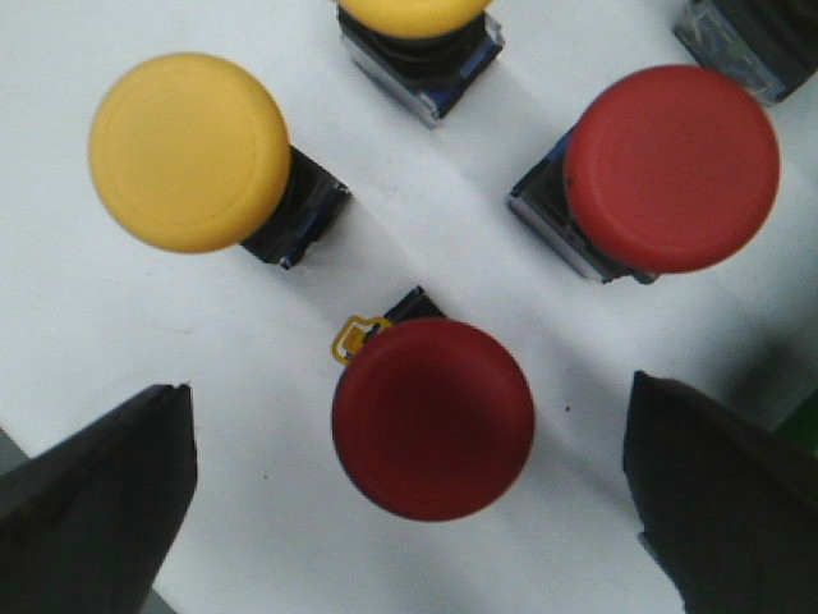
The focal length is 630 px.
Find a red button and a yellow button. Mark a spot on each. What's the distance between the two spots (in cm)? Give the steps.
Red button: pixel (432, 408), depth ≈ 11.6 cm
Yellow button: pixel (188, 150), depth ≈ 11.7 cm
Difference in the image plane ≈ 6.6 cm
Depth difference = 11.7 - 11.6 = 0.1 cm
Total distance = √(difference in the image plane² + depth difference²) = √(6.6² + 0.1²) = 6.6 cm
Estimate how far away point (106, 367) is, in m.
0.194
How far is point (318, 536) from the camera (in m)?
0.192
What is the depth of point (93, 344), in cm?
19.5
